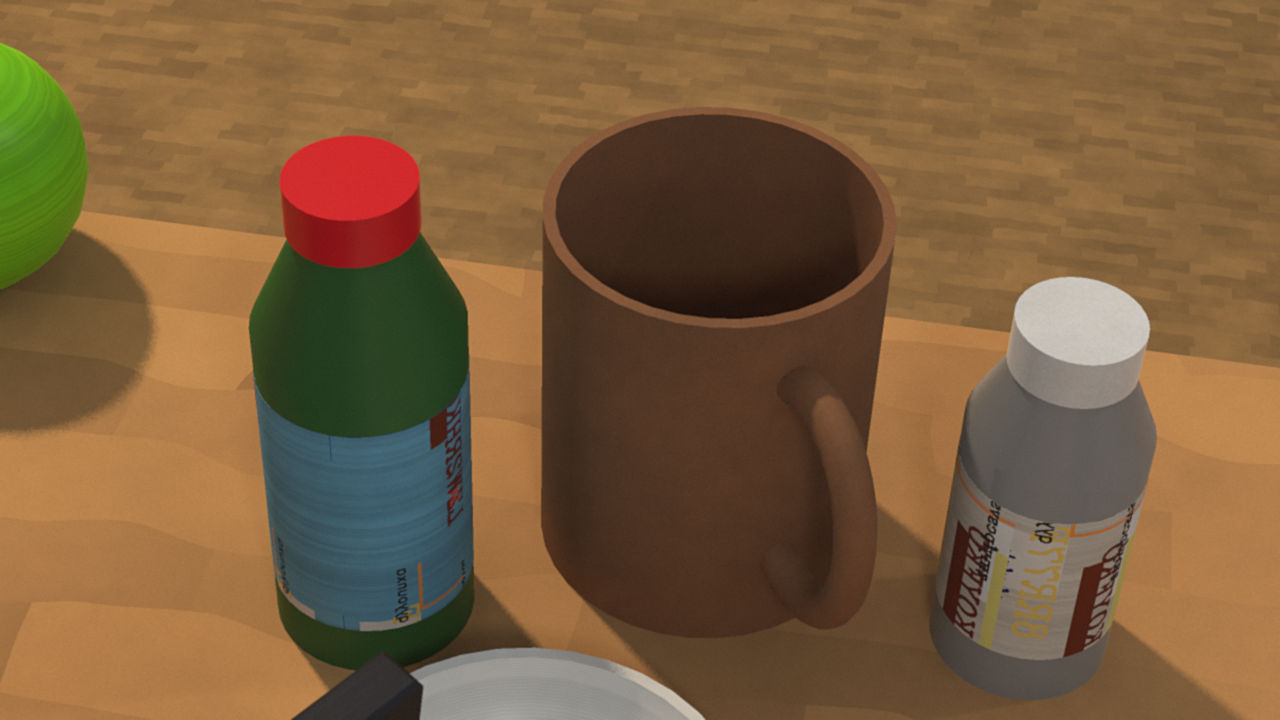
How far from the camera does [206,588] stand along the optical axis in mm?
598

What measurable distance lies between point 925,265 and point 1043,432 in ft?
4.857

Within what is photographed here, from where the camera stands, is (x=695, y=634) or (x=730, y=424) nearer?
(x=730, y=424)

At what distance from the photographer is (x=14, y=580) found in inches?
23.54

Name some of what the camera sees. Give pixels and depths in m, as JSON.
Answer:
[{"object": "bottle", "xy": [1046, 495], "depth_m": 0.533}]

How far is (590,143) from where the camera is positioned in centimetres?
57.1

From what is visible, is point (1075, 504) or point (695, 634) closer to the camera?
point (1075, 504)

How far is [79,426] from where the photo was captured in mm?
640

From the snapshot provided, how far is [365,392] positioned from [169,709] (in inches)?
4.19

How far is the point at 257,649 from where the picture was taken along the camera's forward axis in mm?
584

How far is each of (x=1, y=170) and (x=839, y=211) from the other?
0.228m

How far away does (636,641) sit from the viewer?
589mm

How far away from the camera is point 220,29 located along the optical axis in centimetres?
222.6

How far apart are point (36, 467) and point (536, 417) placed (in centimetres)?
13.4

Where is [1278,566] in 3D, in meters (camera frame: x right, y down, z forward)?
(0.166, 0.054, 0.616)

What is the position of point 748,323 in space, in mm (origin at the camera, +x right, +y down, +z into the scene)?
(24, -8, 523)

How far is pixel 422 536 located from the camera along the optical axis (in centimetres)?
55.4

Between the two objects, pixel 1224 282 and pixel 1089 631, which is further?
pixel 1224 282
